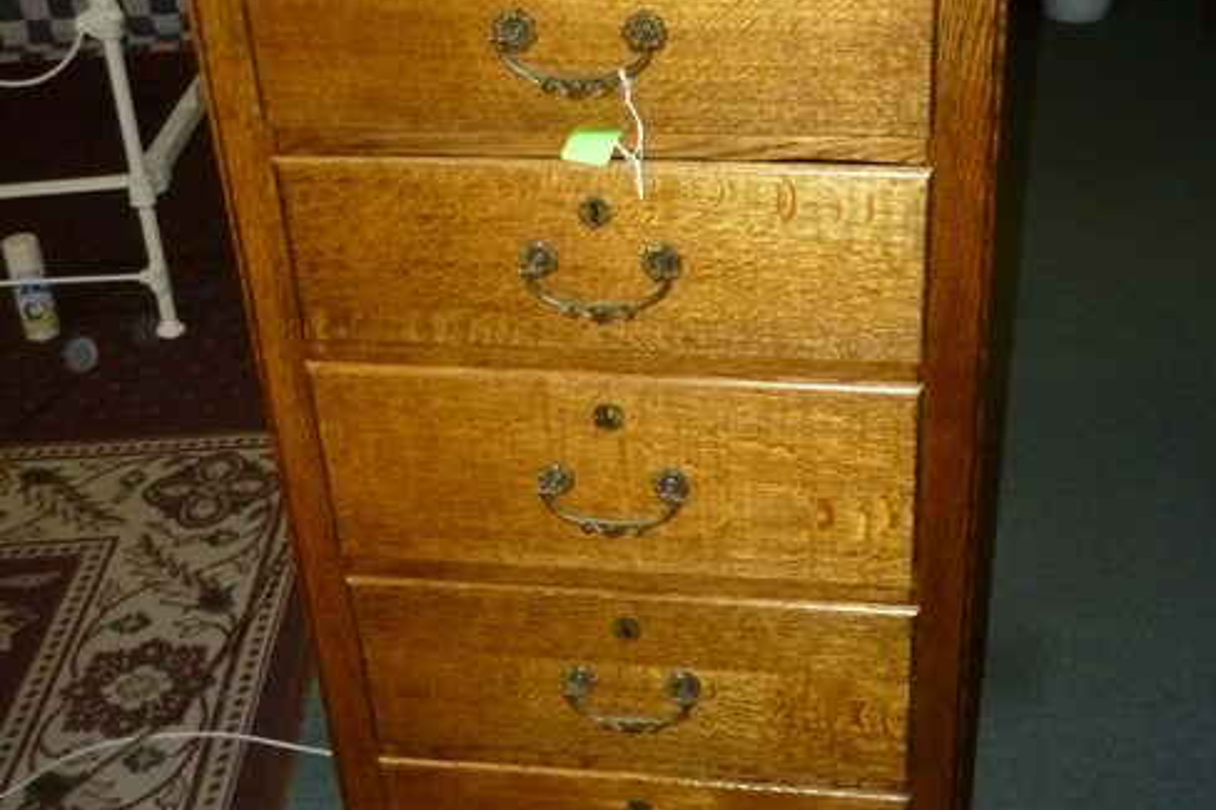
Question: In the actual world, the tall oak chest of drawers near (634, 412) is how far from the white string on tag near (639, 145), in cm?
Answer: 21 centimetres

Question: Report the depth value at the tall oak chest of drawers near (634, 412). In cm, please.
Answer: 157 centimetres

